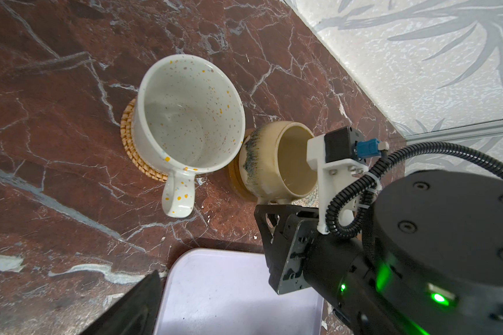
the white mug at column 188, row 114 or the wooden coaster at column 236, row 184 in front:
the white mug
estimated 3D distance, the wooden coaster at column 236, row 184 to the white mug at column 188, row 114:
11 cm
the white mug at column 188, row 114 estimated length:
14 cm
